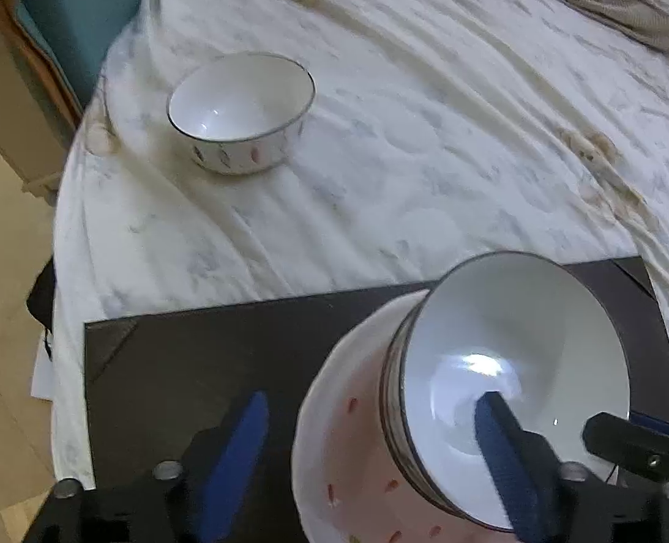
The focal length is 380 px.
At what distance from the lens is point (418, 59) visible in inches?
13.73

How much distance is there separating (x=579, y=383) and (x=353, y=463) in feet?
0.39

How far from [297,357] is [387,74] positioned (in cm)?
28.4

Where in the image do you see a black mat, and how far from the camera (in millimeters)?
(196,359), 219 millimeters

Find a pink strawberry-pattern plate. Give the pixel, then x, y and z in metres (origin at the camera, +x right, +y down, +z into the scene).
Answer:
[360, 487], at (0.011, 0.112, 0.173)

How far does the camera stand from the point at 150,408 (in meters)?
0.20

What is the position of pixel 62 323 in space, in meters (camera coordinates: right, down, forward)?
(-0.201, 0.033, 0.222)

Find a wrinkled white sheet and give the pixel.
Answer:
[459,121]

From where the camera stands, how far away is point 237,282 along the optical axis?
0.798 feet

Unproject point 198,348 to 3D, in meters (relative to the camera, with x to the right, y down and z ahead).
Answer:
(-0.086, 0.046, 0.222)

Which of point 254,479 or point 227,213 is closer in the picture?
point 254,479

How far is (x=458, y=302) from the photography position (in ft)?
0.46

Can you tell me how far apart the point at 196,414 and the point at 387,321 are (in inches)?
4.99

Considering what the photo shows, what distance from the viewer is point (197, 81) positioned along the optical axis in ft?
0.86

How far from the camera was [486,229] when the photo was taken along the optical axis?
0.28 metres

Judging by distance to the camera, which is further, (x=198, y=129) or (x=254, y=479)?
(x=198, y=129)

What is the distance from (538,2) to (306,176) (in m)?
0.61

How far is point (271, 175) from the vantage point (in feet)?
0.92

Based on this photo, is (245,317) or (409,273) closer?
(245,317)

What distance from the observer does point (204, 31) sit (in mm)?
339
